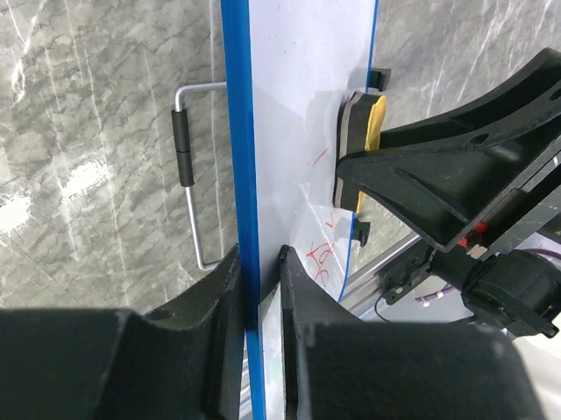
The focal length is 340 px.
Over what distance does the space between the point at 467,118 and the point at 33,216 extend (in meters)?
0.27

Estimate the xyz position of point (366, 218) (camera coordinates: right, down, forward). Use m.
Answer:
(0.096, 0.007, 0.376)

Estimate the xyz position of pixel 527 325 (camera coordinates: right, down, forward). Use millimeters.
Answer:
(245, 112, 336)

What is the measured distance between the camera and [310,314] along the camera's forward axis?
3.05 inches

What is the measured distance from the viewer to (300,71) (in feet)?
0.43

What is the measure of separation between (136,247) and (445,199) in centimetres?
21.5

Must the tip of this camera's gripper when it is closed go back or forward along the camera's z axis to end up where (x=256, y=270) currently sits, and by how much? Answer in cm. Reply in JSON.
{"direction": "back", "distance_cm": 2.5}

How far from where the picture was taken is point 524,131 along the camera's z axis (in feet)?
0.49

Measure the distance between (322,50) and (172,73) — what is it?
0.375ft

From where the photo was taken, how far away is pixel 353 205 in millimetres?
221

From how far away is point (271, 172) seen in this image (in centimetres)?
12.3

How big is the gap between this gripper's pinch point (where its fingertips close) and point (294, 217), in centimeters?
2.0

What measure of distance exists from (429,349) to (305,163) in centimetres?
12.8

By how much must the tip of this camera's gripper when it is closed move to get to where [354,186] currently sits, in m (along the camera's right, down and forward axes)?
(0.052, -0.033, 0.063)

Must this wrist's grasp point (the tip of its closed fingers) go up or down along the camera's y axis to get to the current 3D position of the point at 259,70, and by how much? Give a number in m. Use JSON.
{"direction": "up", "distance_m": 0.060}

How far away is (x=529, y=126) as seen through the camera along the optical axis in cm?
14.7

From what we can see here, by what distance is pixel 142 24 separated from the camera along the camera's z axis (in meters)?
0.20

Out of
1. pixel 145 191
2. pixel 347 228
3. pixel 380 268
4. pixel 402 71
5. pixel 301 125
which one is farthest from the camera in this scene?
pixel 380 268

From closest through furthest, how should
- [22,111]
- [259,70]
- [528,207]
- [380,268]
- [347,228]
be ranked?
1. [259,70]
2. [528,207]
3. [22,111]
4. [347,228]
5. [380,268]

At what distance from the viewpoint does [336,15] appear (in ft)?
0.52

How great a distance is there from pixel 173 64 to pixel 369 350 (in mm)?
228

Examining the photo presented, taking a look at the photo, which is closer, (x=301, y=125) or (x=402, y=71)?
(x=301, y=125)

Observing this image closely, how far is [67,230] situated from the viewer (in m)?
0.23

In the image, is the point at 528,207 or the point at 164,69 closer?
the point at 528,207

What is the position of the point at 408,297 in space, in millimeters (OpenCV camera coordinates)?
(188, 123, 495)

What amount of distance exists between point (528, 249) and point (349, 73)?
1.038 feet
